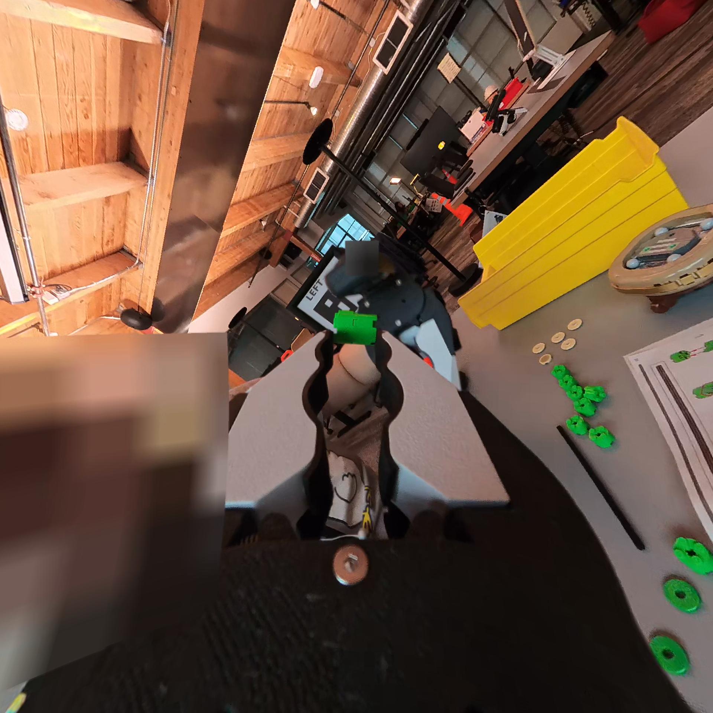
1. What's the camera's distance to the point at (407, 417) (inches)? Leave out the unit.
3.3
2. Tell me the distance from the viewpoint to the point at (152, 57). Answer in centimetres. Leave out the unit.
244.1
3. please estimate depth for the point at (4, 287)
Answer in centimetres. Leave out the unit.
240.8
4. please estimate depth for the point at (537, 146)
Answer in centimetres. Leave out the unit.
135.0
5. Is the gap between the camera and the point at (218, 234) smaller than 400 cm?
Yes
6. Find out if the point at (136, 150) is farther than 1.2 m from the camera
Yes
